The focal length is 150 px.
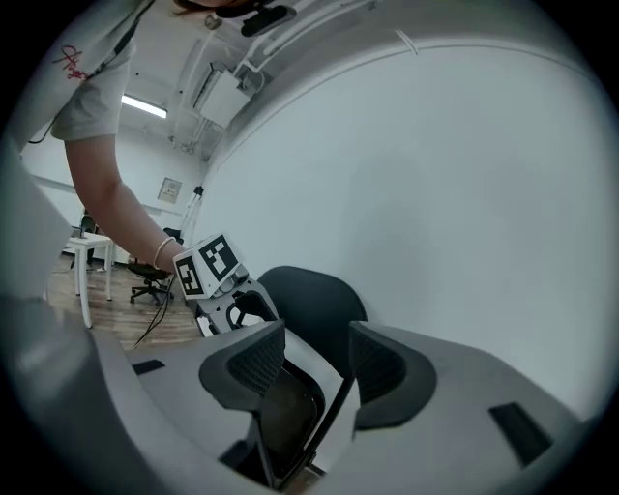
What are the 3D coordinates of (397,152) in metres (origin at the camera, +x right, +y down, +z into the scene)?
(0.244, -0.272, 0.338)

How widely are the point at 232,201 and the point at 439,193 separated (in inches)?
47.71

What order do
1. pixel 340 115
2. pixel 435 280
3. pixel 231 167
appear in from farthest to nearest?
pixel 231 167 > pixel 340 115 > pixel 435 280

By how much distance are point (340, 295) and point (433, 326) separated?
217 mm

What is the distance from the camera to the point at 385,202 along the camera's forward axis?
0.34 meters

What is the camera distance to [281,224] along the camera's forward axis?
1.903 ft

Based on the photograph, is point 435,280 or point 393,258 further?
point 393,258

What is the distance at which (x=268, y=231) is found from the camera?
2.073 ft

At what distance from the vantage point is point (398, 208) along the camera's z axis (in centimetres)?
32.2

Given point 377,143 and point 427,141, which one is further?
point 377,143

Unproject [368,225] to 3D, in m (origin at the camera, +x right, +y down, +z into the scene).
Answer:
(0.144, -0.057, 0.363)

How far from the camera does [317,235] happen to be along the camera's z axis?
1.505 feet

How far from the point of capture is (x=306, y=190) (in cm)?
53.3

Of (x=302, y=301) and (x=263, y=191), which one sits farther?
(x=263, y=191)

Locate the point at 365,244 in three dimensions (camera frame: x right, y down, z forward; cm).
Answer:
(13.4, -0.9, 35.9)

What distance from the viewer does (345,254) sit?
387mm

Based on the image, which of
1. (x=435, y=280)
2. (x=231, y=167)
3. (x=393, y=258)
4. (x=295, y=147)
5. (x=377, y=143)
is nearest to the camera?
(x=435, y=280)

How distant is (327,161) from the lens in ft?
1.63

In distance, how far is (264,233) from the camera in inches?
25.59

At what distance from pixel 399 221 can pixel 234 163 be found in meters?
1.63

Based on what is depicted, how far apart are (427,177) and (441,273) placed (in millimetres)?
230

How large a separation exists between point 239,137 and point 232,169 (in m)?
0.71

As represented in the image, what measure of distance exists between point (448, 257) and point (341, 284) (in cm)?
24.9
